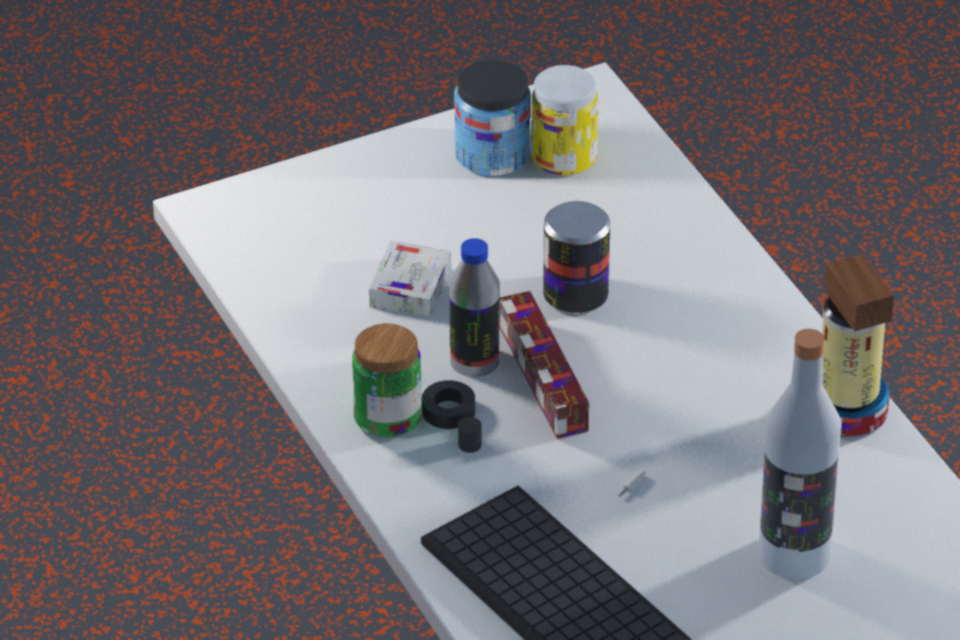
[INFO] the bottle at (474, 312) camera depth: 4.4 metres
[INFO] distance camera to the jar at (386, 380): 4.4 metres
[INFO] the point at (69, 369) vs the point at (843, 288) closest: the point at (843, 288)
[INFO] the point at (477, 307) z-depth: 4.4 metres
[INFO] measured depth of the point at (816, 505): 4.2 metres
